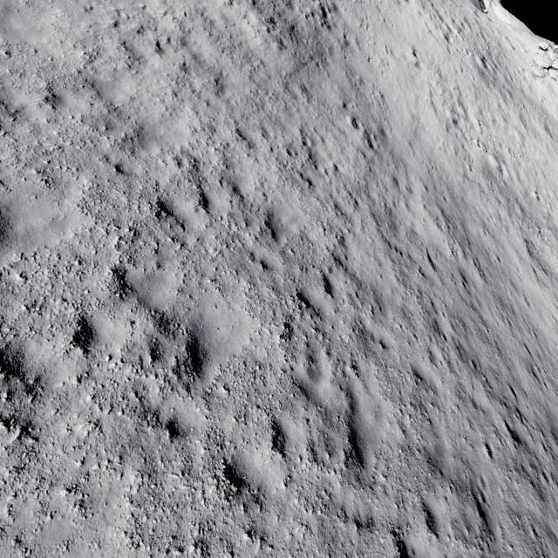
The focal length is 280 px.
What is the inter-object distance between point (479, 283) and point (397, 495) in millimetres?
10050

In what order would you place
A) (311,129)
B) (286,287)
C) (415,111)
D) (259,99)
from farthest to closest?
(415,111) > (311,129) > (259,99) > (286,287)

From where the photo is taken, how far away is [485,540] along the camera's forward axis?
263 inches

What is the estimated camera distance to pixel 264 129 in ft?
32.2

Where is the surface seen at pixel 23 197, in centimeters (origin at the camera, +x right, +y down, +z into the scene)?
(-495, -158, 539)

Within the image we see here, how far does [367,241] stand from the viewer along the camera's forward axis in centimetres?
988

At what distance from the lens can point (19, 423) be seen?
4059 mm

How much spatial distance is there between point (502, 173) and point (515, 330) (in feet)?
43.1

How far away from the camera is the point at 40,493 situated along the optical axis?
151 inches

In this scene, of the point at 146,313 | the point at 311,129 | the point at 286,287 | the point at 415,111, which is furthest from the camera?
the point at 415,111

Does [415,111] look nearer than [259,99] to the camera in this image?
No

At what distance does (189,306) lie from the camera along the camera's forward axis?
19.5ft

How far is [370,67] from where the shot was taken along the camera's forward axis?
15.8 metres

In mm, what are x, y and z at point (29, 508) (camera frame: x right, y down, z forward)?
(-3349, 3080, 3740)

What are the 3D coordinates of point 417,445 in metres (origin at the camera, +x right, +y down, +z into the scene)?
(3.47, 4.19, 7.01)

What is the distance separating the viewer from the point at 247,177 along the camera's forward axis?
8453mm

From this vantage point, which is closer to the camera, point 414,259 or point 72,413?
point 72,413

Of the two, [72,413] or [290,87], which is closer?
[72,413]

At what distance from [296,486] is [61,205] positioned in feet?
23.7

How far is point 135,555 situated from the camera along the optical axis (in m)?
3.98

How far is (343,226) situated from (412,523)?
799cm

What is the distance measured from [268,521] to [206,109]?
10.6m

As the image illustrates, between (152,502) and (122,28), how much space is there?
1226 cm
